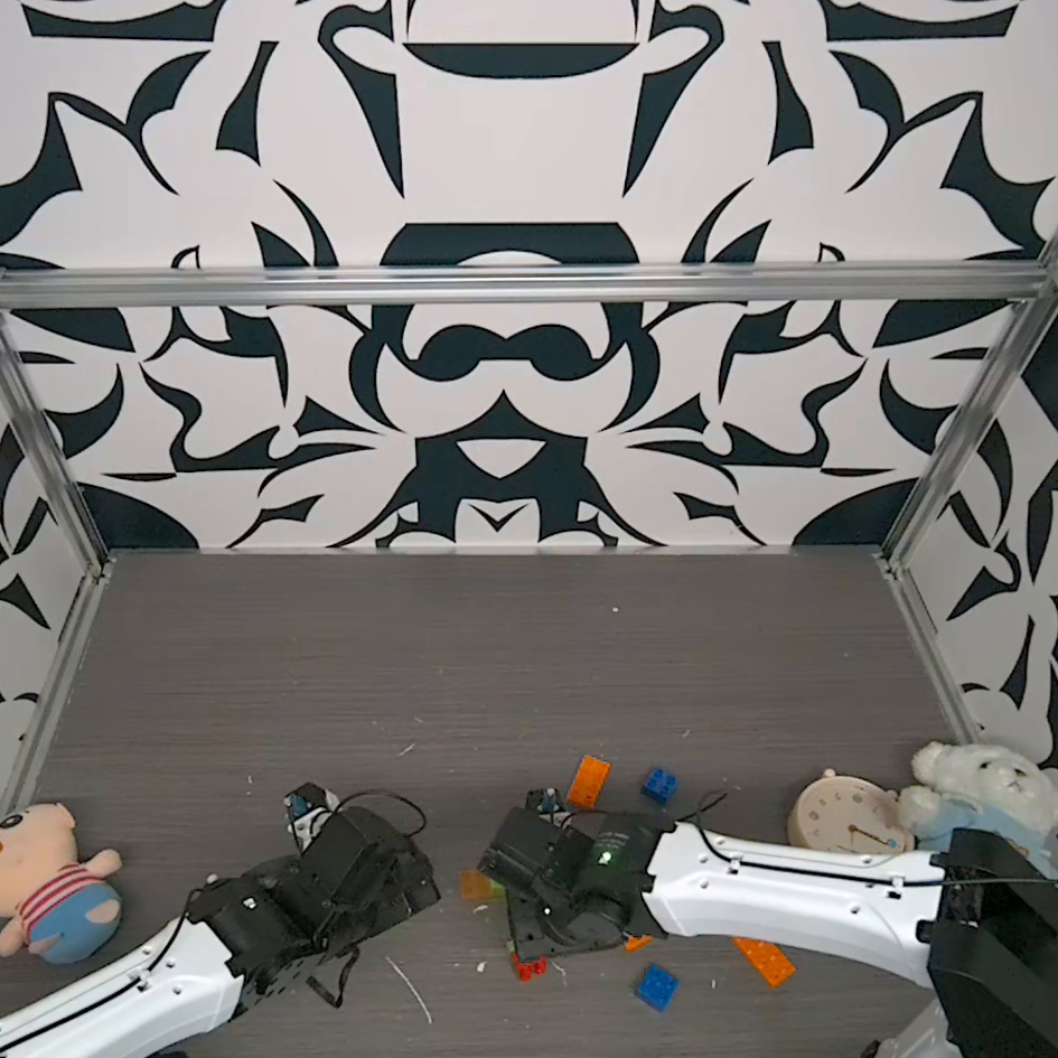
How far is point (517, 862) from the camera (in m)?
0.66
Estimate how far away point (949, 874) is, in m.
0.48
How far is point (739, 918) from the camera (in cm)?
53.7
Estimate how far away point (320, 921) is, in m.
0.62
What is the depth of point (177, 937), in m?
0.54
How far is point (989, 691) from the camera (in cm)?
108.7
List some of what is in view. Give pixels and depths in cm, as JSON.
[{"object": "blue lego brick", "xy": [657, 985], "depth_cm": 83.1}, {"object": "pink pig plush toy", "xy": [57, 902], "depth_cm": 82.2}]
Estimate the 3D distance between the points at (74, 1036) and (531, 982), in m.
0.49
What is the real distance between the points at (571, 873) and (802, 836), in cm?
40.0
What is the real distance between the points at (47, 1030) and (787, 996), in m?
0.68
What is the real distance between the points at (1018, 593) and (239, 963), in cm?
97.9
